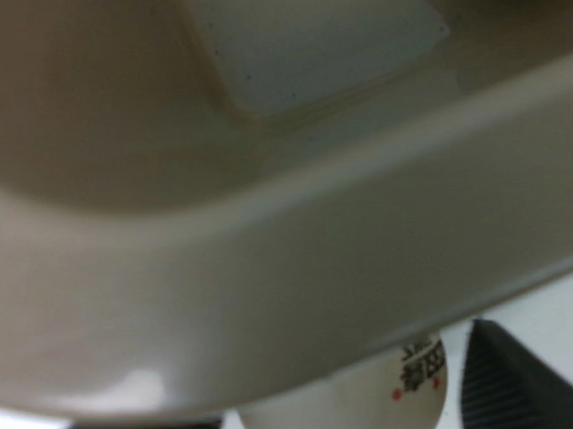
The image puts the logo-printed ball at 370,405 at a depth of 11.8 cm.
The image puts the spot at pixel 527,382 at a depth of 8.6 cm.
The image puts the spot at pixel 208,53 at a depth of 12.9 cm.
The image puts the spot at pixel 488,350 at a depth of 9.8 cm.
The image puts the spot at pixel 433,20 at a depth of 12.9 cm.
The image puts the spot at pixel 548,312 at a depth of 12.8 cm.
